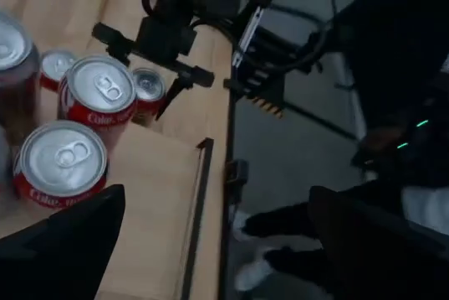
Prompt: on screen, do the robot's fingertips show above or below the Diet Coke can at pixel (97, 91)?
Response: Below.

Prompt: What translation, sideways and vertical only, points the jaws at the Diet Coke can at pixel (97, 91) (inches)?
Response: left 3.4; up 1.1

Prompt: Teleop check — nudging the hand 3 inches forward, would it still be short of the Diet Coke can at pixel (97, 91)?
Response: Yes.

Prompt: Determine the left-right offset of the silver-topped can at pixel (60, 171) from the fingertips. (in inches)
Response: left 4.0

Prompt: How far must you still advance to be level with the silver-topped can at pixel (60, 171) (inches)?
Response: 2.7

